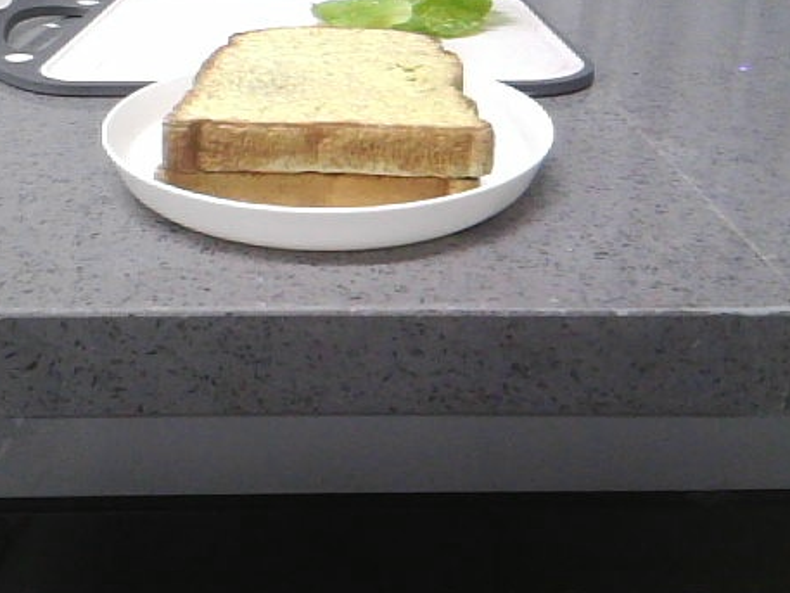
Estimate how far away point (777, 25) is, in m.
0.87
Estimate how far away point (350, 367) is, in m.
0.27
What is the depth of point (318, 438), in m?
0.30
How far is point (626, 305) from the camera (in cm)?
26.1
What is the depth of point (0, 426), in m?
0.30
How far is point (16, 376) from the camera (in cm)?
26.7
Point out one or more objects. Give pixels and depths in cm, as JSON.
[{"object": "green lettuce leaf", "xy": [443, 6], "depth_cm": 54.5}, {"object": "white round plate", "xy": [139, 125], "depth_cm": 37.8}]
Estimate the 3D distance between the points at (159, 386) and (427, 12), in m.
0.35
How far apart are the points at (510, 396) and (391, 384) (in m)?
0.04
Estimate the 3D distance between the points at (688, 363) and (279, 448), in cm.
14.1
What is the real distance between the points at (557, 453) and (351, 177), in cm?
12.5
